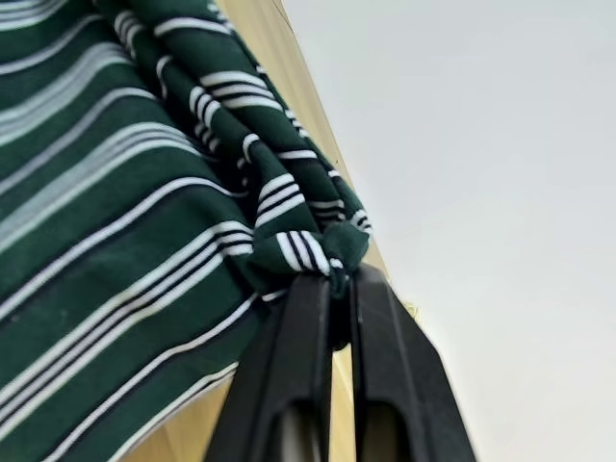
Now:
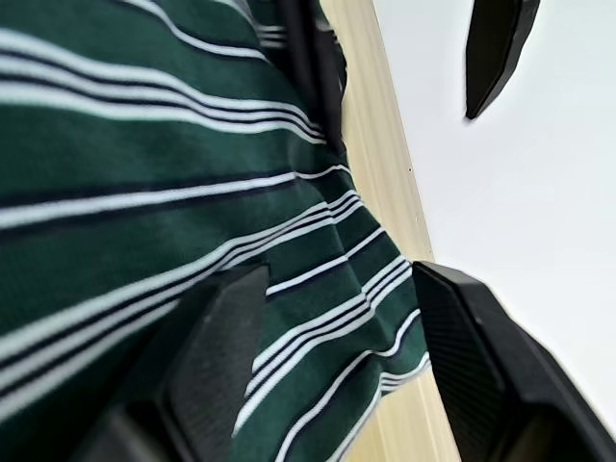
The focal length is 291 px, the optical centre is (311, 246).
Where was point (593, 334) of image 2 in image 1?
[488, 262]
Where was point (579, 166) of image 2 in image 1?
[455, 121]
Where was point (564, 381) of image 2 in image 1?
on the gripper
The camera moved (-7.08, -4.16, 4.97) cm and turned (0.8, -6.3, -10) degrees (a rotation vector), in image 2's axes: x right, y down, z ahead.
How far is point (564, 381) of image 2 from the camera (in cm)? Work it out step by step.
Same point in image 1: it moves with the camera, so can't triangulate
Depth by eye: about 5.5 cm
